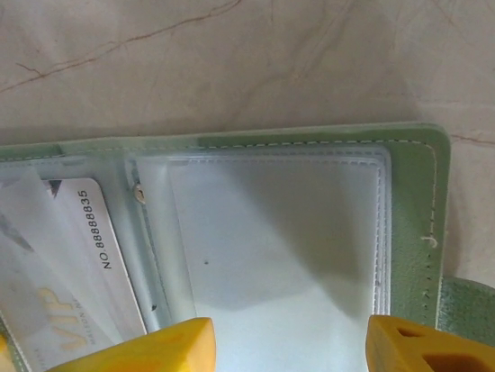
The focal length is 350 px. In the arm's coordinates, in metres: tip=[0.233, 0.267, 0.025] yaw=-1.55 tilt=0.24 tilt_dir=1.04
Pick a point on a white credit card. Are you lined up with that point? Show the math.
White credit card: at (52, 328)
Going straight down, the gripper lands at: (295, 317)
Error right in the picture ≈ -0.084 m
Error up in the picture ≈ -0.014 m
Picture right, in the arm's axes = (cos(yaw), sin(yaw)) = (cos(-1.55), sin(-1.55)) = (0.021, -1.000)
Picture up, in the arm's axes = (-sin(yaw), cos(yaw)) = (1.000, 0.021)
Move = error right * picture right + error up * picture up = -0.084 * (0.021, -1.000) + (-0.014) * (1.000, 0.021) = (-0.016, 0.084) m
Goal = tip + move = (0.233, 0.267) + (-0.016, 0.084) = (0.217, 0.351) m
Length of the move = sqrt((-0.016)^2 + 0.084^2) = 0.086 m
Lined up (within 0.02 m)? 0.086 >= 0.02, so no
